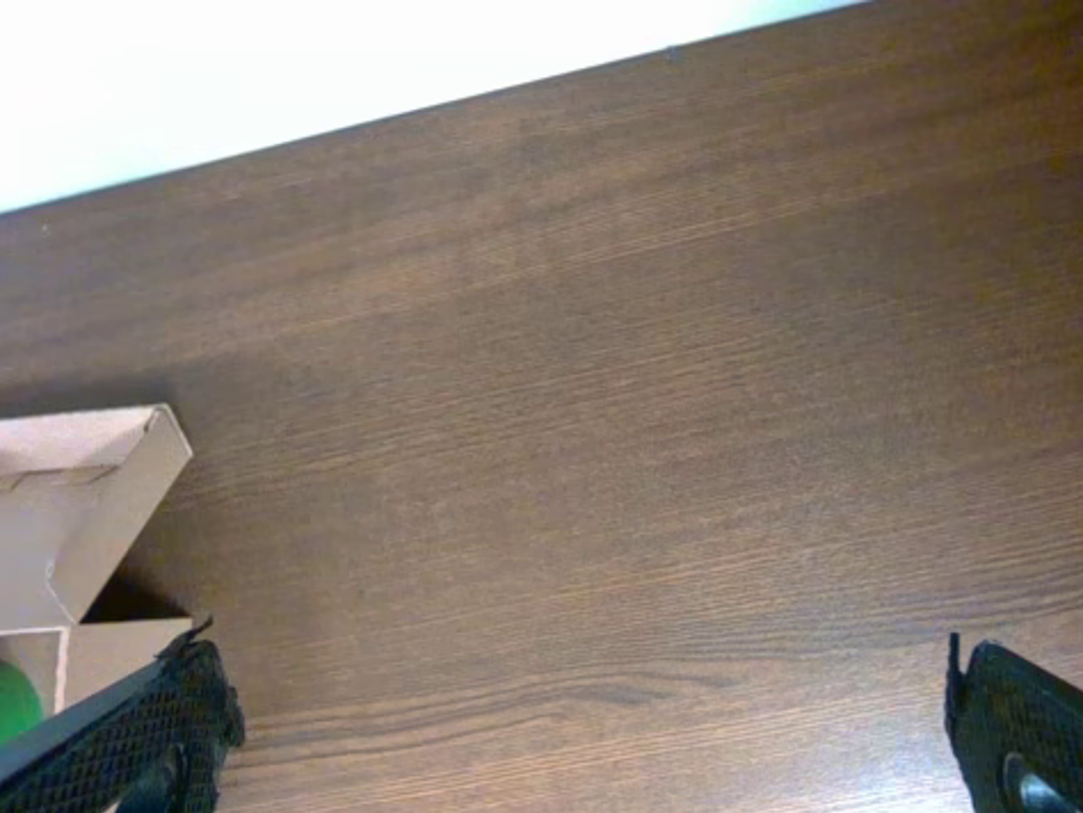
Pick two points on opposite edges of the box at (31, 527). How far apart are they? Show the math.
Real size: about 16.7 cm
Opposite edges: (31, 419), (31, 683)
Size in pixels = 683 - 419 = 264 px
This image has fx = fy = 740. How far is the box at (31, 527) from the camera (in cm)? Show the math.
Distance = focal length * real size / size in pixels = 740 * 16.7 / 264 = 46.8 cm
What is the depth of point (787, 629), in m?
0.43
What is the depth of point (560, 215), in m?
0.50
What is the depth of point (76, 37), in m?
0.42
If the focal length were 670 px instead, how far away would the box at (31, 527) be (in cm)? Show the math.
Distance = focal length * real size / size in pixels = 670 * 16.7 / 264 = 42.4 cm
